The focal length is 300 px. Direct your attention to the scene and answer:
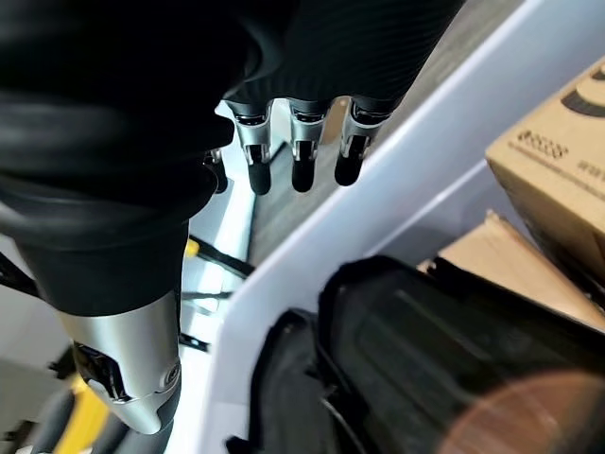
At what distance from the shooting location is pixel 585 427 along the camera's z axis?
0.134 meters

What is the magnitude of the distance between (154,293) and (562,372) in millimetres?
197

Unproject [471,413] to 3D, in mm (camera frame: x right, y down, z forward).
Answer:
(105, 99, 172)

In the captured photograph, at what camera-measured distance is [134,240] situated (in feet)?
0.204

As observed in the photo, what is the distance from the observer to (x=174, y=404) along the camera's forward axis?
12.3 cm

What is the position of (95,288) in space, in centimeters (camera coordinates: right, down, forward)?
(-4.5, 1.1, 7.0)

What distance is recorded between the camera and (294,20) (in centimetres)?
6.3

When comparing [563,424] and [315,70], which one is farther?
[563,424]

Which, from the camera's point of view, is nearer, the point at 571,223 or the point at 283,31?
the point at 283,31

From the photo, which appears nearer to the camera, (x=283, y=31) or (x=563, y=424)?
(x=283, y=31)

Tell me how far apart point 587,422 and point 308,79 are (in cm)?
19.2

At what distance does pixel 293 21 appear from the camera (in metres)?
0.063

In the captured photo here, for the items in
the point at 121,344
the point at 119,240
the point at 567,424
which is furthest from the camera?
the point at 567,424

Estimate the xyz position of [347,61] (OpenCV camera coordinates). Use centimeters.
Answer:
(1.6, -4.8, 8.0)

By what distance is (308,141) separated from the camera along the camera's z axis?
175 millimetres

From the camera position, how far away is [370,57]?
79 millimetres

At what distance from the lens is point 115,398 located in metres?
0.101

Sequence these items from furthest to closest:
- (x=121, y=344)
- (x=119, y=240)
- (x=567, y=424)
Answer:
(x=567, y=424), (x=121, y=344), (x=119, y=240)

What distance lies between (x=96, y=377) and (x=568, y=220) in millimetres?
248

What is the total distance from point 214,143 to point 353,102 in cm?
9.9

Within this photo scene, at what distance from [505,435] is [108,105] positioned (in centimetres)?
21.8

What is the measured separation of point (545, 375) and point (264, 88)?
0.196 meters

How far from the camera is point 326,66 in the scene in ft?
0.265
